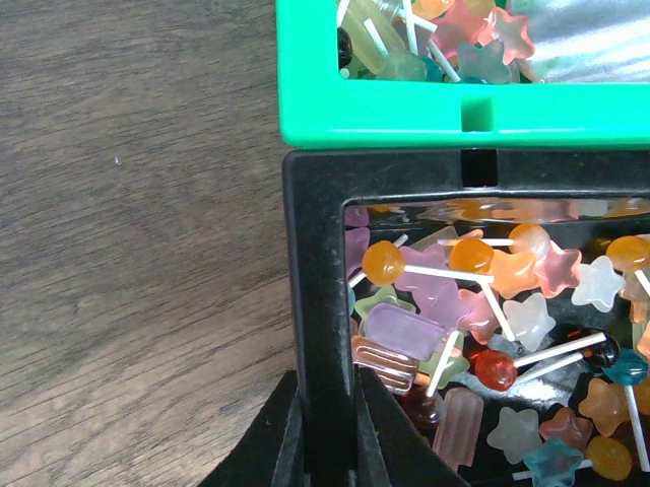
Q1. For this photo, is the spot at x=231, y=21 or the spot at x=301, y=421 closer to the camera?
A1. the spot at x=301, y=421

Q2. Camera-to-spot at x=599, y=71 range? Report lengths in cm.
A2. 13.6 centimeters

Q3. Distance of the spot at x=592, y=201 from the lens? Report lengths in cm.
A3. 8.1 centimeters

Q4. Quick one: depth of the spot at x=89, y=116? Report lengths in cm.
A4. 13.7 centimeters

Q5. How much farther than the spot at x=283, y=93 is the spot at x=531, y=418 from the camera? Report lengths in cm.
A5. 8.0 centimeters

